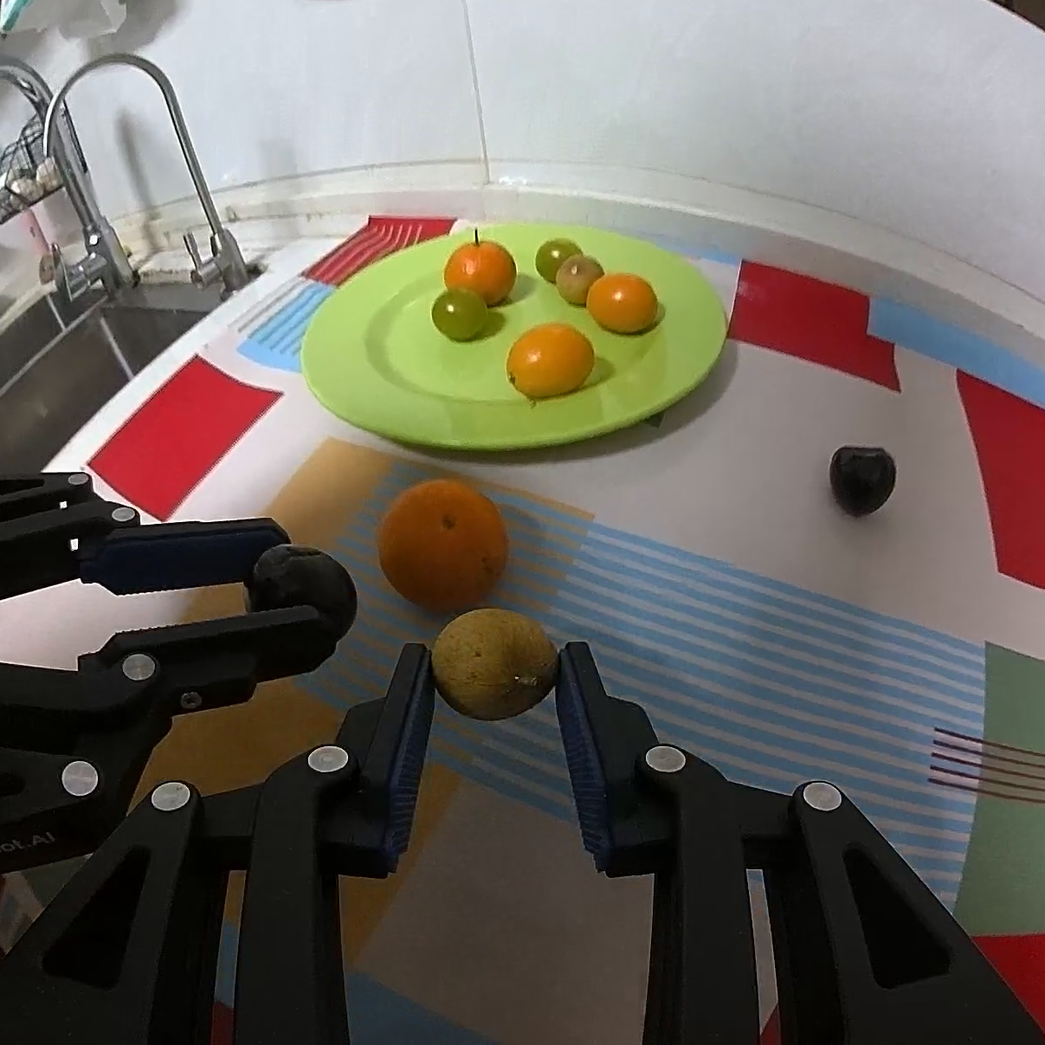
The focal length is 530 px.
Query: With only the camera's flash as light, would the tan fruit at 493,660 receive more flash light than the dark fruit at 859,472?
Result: yes
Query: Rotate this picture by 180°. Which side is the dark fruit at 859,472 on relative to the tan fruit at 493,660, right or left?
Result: left
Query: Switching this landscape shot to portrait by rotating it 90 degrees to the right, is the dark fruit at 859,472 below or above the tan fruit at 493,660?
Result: below
